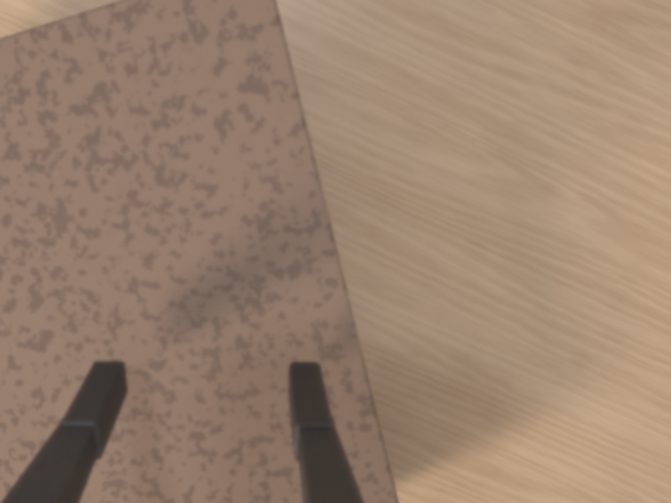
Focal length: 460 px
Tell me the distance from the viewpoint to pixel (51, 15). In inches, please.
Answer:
4.8 in
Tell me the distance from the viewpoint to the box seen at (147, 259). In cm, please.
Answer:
9.7 cm
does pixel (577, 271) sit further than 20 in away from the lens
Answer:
no
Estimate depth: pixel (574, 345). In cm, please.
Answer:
16.2 cm
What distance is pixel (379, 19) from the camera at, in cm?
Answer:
13.5 cm
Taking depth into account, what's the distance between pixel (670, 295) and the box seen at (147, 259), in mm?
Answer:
156 mm
